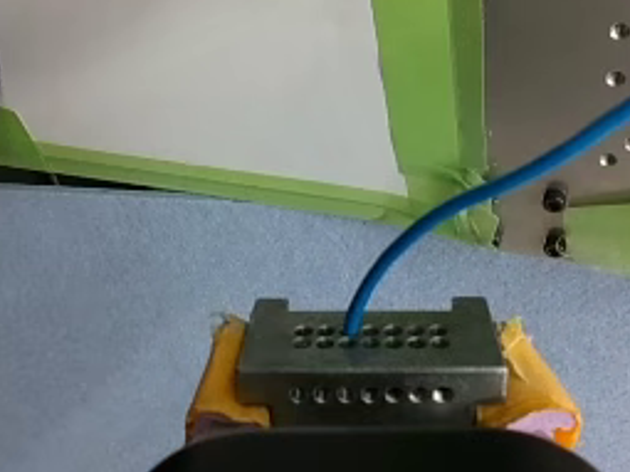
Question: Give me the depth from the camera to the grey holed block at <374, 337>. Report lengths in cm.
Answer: 12.2 cm.

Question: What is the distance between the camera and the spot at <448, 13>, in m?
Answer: 0.283 m.

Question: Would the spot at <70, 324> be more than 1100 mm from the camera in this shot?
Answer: No.

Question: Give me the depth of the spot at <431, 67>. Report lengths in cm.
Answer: 30.5 cm.

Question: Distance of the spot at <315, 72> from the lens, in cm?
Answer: 33.4 cm.

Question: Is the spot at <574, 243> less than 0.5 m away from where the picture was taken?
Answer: Yes.

